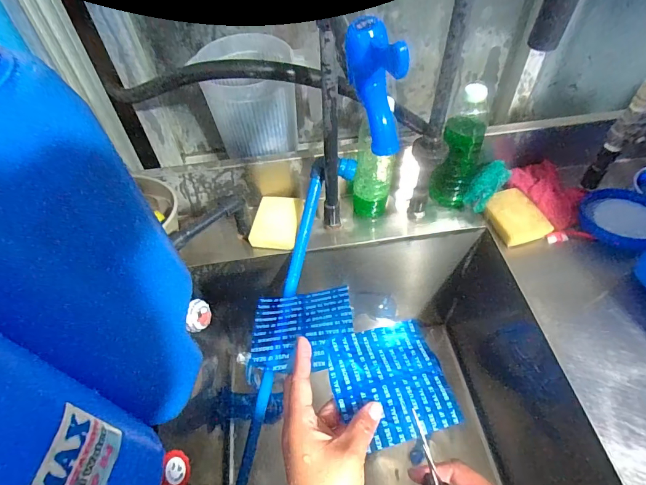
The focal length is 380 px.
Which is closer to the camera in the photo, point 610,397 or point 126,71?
point 610,397

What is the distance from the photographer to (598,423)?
1.504ft

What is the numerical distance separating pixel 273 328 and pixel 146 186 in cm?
38.7

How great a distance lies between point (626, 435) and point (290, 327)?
16.43 inches

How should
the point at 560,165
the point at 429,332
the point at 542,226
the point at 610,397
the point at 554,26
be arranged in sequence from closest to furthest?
the point at 554,26
the point at 610,397
the point at 542,226
the point at 560,165
the point at 429,332

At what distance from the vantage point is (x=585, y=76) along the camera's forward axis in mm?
694

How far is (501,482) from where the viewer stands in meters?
0.701

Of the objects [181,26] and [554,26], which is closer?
[554,26]

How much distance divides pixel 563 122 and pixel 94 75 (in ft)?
2.592

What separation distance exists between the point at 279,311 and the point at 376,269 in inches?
22.65

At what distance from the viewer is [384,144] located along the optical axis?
0.929 ft

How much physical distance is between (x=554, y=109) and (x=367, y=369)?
672 millimetres

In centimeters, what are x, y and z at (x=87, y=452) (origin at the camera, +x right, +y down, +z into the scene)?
(-15.3, 13.6, 24.9)

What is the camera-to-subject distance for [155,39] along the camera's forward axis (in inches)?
23.78

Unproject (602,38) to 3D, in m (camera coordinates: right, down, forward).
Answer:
(0.470, -0.344, 0.647)

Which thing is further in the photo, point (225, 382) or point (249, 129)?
point (225, 382)

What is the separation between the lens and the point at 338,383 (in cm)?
33.6

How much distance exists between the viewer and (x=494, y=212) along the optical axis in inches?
24.99

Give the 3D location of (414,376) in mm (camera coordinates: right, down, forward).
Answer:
(83, 120, 345)

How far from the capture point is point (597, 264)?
0.580 metres

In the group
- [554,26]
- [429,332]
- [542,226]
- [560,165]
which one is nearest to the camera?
[554,26]

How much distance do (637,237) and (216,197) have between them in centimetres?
67.6

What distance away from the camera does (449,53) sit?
452 mm
